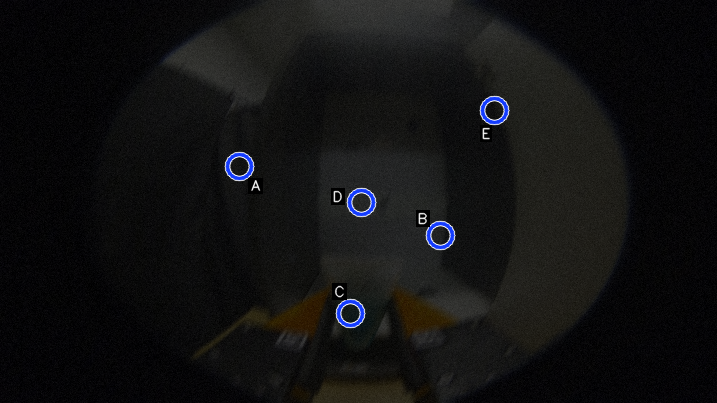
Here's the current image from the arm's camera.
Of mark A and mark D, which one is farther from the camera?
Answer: mark A
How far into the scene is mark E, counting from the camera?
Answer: 8.3in
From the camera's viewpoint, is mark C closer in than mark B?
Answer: yep
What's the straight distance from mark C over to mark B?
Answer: 16.0in
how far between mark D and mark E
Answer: 14.8in
